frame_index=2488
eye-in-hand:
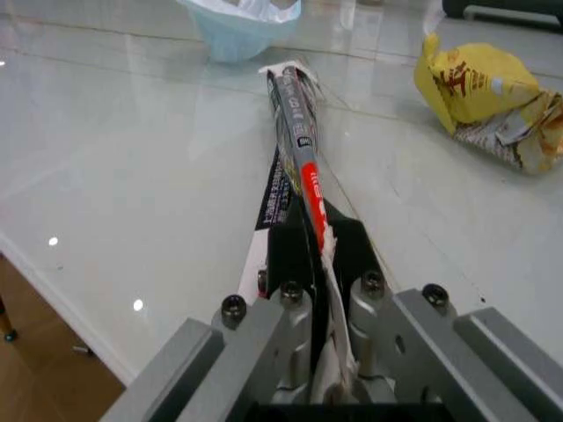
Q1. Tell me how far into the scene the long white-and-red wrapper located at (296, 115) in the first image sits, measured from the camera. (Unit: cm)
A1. 13.9 centimeters.

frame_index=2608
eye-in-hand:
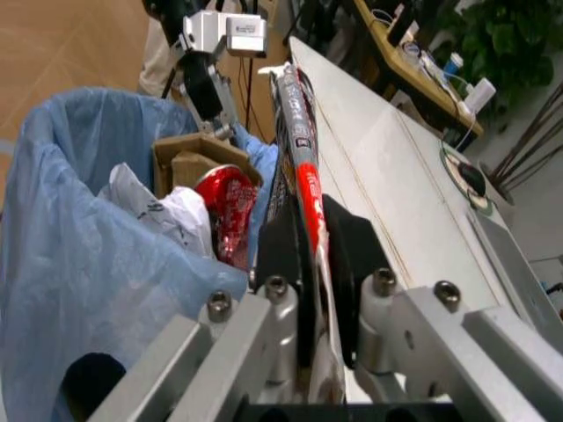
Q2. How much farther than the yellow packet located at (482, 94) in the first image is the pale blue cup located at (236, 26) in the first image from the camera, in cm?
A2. 7.7 centimeters.

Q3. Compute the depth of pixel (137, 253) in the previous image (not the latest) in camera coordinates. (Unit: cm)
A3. 12.9 centimeters.

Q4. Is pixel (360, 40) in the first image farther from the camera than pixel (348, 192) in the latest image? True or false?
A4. False.

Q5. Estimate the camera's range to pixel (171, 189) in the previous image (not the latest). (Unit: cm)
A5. 15.9 centimeters.

